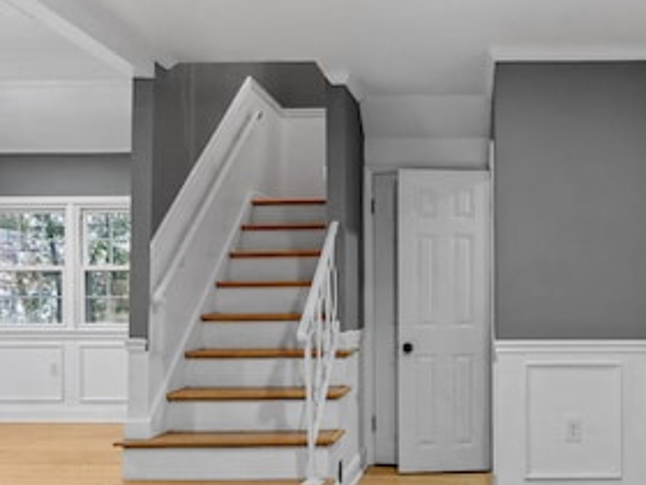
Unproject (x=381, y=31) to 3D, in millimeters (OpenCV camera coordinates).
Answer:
(304, -1036, 4145)

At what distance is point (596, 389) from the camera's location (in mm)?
4081

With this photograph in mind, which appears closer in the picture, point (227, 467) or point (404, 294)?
point (227, 467)

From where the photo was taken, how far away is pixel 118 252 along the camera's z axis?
793 centimetres

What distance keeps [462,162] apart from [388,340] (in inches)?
51.8

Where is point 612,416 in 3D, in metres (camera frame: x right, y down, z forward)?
(1.49, 0.90, 4.05)

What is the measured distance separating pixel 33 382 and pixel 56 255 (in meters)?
1.15

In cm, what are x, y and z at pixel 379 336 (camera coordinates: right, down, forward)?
(40, 64, 565)

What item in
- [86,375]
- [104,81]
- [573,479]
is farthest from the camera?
[86,375]

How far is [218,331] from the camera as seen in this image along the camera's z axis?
5.06m

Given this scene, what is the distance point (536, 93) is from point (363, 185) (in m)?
1.71

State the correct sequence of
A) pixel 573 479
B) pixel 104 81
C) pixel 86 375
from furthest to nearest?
pixel 86 375 → pixel 104 81 → pixel 573 479

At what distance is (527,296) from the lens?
13.7ft

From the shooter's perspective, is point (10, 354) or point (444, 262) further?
point (10, 354)

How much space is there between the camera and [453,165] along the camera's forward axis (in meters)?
5.61

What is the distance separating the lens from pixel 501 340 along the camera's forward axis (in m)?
4.20

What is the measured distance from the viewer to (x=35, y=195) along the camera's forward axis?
26.3 feet

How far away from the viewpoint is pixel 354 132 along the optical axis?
5354mm

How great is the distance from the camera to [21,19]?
4.44m

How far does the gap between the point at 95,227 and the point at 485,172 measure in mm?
4019

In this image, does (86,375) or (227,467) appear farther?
(86,375)

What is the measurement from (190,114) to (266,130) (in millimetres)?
1285

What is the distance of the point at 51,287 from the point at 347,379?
3.98 meters
